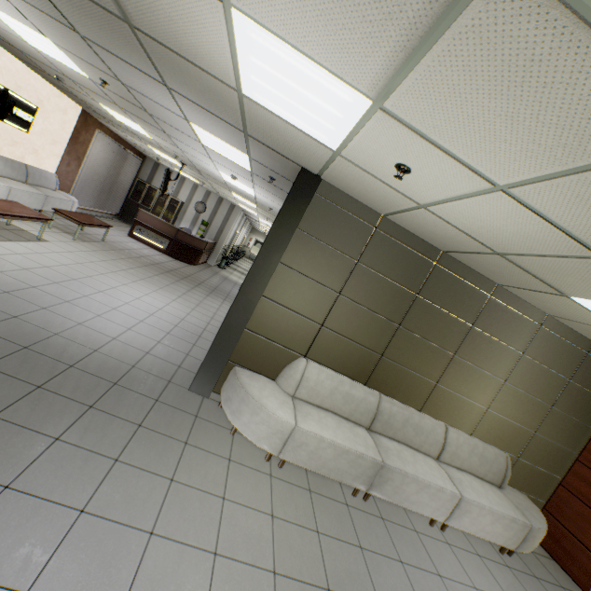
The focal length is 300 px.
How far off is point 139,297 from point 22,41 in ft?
15.1

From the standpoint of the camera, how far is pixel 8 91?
6845 mm

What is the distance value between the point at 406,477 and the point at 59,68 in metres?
8.74

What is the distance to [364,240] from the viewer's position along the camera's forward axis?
3.99 m

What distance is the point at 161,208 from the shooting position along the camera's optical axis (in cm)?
1446

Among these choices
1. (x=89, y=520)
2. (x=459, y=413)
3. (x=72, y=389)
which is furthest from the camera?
(x=459, y=413)

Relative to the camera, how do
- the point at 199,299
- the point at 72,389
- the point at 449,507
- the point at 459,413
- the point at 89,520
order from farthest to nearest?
the point at 199,299, the point at 459,413, the point at 449,507, the point at 72,389, the point at 89,520

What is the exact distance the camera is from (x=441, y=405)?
4549mm

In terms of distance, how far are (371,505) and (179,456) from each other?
244cm

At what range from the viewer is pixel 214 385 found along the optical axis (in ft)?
13.4

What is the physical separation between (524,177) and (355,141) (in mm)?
1204

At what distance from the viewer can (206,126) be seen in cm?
417

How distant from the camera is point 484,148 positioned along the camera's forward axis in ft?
5.62

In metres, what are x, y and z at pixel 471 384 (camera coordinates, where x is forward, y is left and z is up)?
(4.55, -2.68, -1.36)

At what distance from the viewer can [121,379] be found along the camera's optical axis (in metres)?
3.57

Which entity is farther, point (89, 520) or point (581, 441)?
point (581, 441)

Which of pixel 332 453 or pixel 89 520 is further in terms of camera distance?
pixel 332 453

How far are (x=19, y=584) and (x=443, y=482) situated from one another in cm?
416

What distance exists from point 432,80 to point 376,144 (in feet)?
2.79

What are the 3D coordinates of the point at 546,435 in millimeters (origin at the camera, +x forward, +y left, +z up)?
(4863, -4103, -2292)

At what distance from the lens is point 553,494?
5058mm

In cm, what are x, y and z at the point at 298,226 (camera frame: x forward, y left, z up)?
(387, -4, 89)

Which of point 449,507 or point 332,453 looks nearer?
point 332,453
